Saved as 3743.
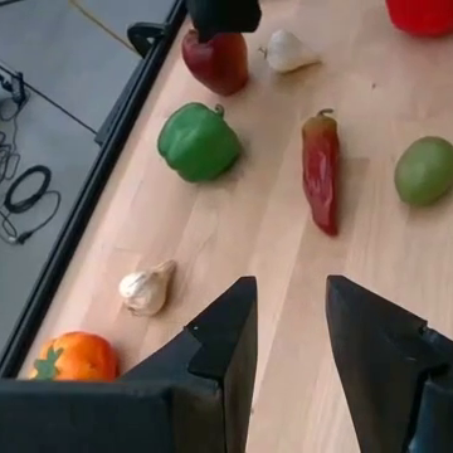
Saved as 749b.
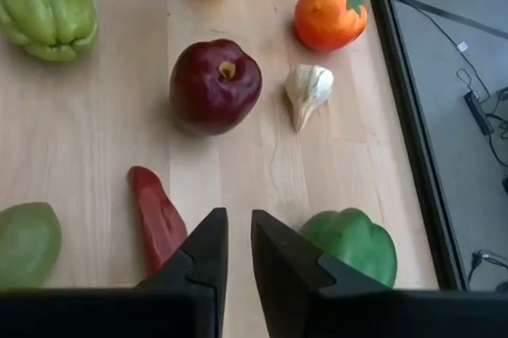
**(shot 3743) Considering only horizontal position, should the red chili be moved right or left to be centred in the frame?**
Left.

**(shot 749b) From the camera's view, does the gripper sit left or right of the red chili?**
Right.

